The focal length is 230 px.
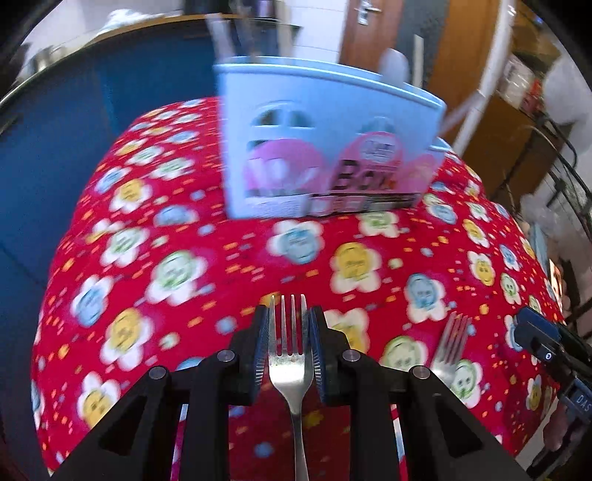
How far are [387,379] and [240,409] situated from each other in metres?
0.076

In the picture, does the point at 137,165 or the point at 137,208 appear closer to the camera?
the point at 137,208

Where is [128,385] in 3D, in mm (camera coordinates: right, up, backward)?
(-94, -77, -91)

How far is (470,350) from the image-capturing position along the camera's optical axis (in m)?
0.116

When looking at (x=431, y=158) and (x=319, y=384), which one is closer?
(x=319, y=384)

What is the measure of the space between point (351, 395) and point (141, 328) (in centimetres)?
12.1

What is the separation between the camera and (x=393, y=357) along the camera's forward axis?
4.60 inches

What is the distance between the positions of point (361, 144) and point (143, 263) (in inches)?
6.59

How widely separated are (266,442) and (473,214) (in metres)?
0.293

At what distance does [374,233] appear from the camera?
0.171 meters

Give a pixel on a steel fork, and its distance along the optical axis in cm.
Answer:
(287, 358), 11.1 cm

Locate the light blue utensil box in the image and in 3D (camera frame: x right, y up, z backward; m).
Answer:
(325, 148), at (0.021, 0.064, -0.128)

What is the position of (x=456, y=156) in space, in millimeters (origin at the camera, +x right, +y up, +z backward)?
(296, 173, -303)

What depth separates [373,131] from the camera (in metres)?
0.122

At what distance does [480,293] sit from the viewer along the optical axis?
0.145 m

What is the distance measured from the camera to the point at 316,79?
0.092 metres

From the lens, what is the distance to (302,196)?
15.7 cm

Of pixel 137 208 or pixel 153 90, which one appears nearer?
pixel 137 208

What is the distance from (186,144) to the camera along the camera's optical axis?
22.8 centimetres
